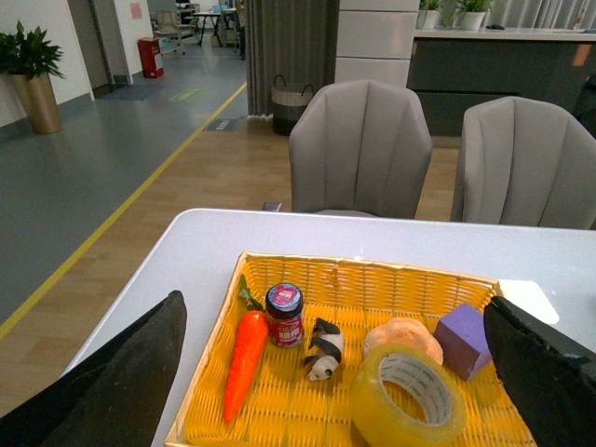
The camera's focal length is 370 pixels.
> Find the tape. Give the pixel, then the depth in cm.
column 372, row 422, 35.5 cm
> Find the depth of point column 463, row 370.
44.8 cm
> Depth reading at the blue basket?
Not in the image
